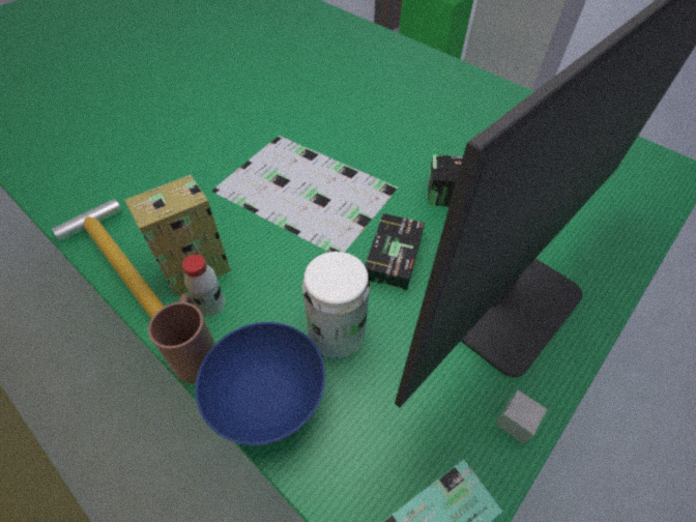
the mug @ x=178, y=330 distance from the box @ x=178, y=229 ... 0.141m
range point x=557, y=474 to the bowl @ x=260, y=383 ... 1.101m
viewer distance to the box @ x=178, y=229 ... 0.613m
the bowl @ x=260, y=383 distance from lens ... 0.614m
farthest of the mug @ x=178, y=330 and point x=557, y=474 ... point x=557, y=474
